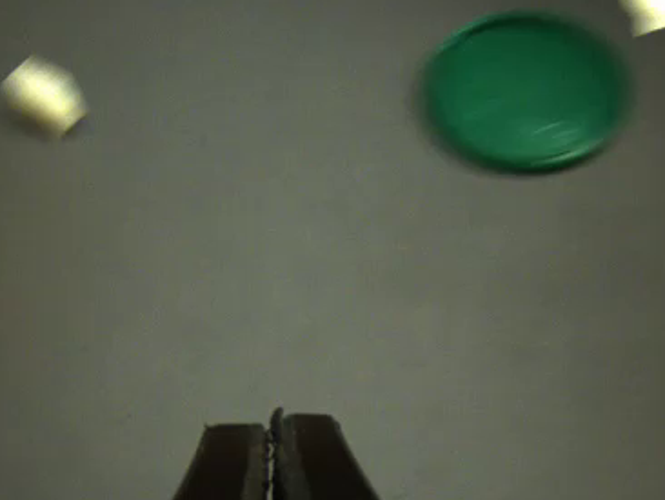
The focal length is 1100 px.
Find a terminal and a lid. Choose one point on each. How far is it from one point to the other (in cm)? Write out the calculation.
Terminal: pixel (44, 95), depth ≈ 48.2 cm
Lid: pixel (527, 91), depth ≈ 46.6 cm
Difference across the image ≈ 20.7 cm
Depth difference = 48.2 - 46.6 = 1.6 cm
Straight-line distance = √(difference across the image² + depth difference²) = √(20.7² + 1.6²) = 20.8 cm
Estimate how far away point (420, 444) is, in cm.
38.7
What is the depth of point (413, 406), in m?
0.395
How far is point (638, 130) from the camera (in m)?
0.461
